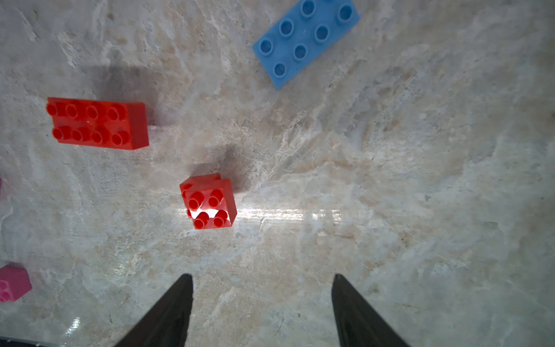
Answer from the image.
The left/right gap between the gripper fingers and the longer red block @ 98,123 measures 12 cm to the left.
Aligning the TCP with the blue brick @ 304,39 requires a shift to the right.
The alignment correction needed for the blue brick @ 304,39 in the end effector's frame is 2 cm to the right and 10 cm up.
